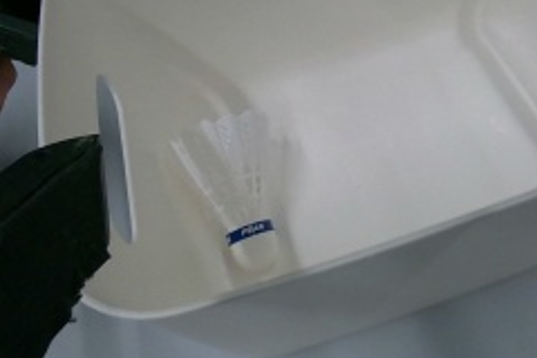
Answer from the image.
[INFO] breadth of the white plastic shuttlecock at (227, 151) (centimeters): 4.6
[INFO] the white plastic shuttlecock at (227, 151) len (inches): 3.6
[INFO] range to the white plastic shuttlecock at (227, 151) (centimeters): 30.3
